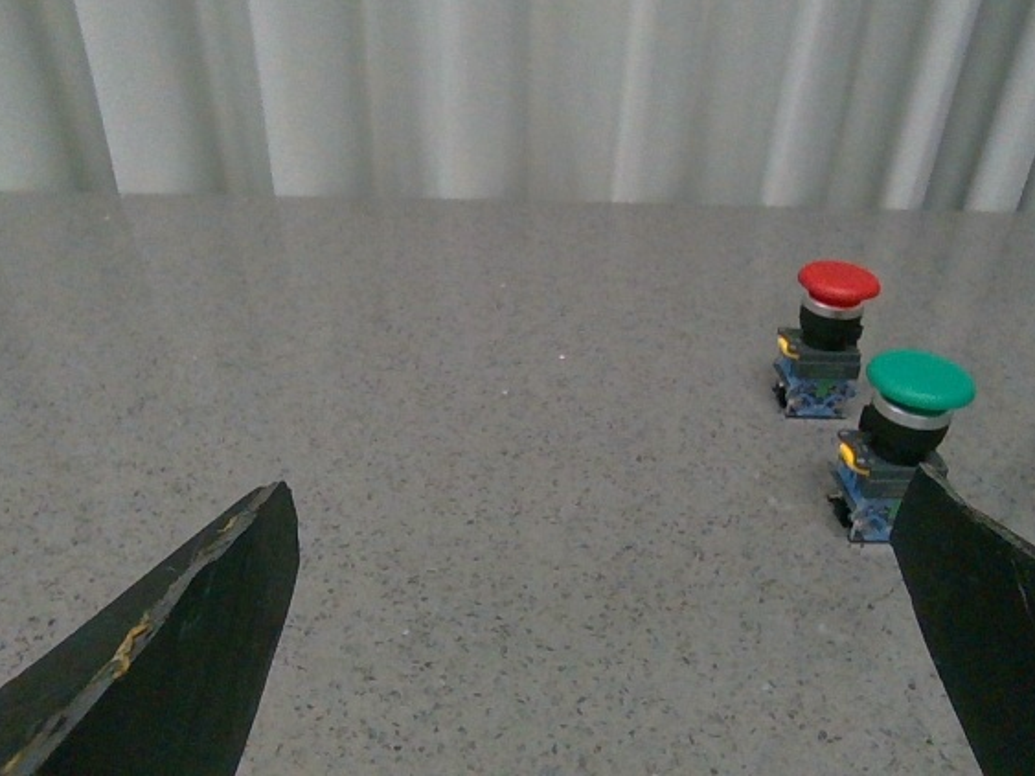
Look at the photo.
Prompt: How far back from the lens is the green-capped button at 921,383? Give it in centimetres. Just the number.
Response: 27.5

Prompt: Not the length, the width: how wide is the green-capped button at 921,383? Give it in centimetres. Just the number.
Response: 3.7

